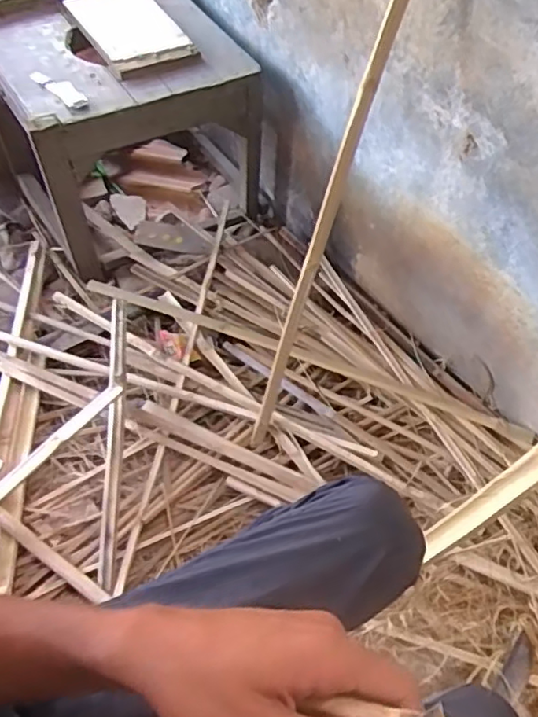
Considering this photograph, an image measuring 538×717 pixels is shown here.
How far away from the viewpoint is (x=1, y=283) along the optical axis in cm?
121.3

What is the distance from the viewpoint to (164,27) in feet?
3.424

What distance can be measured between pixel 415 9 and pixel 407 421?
0.677 m

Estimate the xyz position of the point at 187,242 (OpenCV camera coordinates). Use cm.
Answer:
(-16.9, -25.1, 127.7)

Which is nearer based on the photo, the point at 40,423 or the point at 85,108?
the point at 85,108

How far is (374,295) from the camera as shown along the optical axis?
1217 mm

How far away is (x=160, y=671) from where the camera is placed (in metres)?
0.305

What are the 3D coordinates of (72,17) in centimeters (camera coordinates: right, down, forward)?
(-33.8, -59.7, 103.6)

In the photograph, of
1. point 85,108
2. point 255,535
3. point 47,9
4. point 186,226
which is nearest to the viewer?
point 255,535

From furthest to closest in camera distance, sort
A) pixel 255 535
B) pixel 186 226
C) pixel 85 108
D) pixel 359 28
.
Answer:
pixel 186 226 → pixel 85 108 → pixel 359 28 → pixel 255 535

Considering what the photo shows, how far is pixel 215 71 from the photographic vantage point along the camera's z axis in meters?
1.013

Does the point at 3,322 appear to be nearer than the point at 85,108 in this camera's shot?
No

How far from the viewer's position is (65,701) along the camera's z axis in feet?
1.671

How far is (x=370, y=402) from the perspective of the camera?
1109 millimetres

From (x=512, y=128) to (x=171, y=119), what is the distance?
22.44 inches

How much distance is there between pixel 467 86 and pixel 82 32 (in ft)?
2.293

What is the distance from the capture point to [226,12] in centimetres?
110.5

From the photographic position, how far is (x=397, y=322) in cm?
120.0

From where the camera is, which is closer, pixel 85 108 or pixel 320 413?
pixel 85 108

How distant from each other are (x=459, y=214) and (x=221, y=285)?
1.719ft

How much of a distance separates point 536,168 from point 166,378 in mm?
721

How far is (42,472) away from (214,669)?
0.811m

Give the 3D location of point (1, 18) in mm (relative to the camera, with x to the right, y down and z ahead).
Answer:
(-458, -590, 1041)
